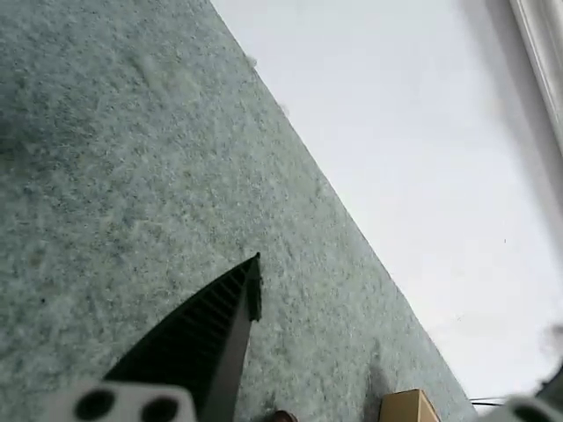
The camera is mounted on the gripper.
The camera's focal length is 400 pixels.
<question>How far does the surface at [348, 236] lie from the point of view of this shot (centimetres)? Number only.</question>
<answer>47.7</answer>
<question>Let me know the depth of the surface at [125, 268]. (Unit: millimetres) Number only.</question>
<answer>205</answer>
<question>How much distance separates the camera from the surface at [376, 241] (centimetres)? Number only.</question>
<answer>52.9</answer>
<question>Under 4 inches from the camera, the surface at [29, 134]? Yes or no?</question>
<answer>No</answer>
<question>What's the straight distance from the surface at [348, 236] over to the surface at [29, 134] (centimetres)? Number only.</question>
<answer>35.8</answer>
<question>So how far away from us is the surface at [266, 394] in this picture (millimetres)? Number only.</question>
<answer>259</answer>
